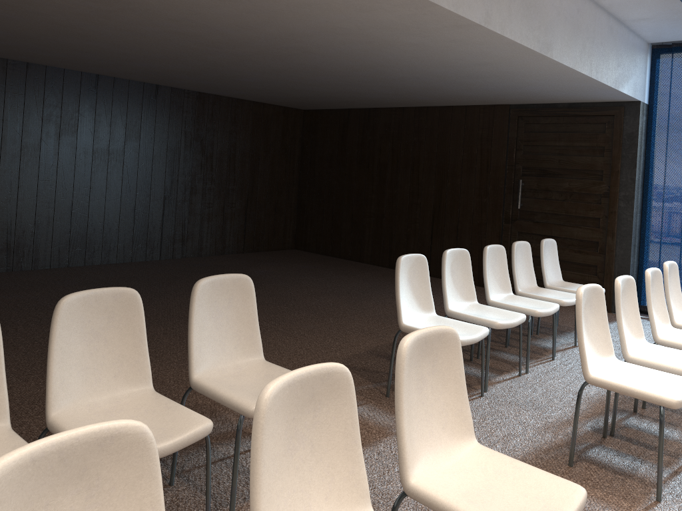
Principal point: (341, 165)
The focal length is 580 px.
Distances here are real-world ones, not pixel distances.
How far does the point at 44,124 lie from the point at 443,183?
525 cm

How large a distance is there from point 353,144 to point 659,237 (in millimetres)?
4585

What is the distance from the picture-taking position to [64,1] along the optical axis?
397cm

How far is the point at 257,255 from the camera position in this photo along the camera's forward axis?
9.30 m

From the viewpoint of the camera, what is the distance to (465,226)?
803 centimetres

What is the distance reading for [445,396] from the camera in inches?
83.7

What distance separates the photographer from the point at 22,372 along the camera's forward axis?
12.3 ft

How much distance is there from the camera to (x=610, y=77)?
5836 millimetres

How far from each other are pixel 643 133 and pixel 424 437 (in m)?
5.94

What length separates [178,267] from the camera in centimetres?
781

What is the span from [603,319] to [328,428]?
7.48 ft

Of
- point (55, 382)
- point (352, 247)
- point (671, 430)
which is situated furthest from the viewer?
point (352, 247)

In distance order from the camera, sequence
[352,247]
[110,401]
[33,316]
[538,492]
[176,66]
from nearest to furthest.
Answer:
[538,492]
[110,401]
[33,316]
[176,66]
[352,247]

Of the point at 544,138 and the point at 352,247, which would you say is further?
the point at 352,247

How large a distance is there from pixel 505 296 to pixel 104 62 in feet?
15.9

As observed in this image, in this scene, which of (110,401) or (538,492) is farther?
(110,401)

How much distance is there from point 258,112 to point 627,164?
5.48 metres

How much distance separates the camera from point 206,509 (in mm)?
2231

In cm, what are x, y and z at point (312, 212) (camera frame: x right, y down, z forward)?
(-48, 81, 999)

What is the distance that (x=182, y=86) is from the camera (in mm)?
8181

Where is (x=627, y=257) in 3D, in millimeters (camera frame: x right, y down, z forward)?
(3271, 1057, 6675)

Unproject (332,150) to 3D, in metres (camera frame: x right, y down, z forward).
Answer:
(-0.14, -0.26, 9.76)

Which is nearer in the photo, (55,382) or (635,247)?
(55,382)
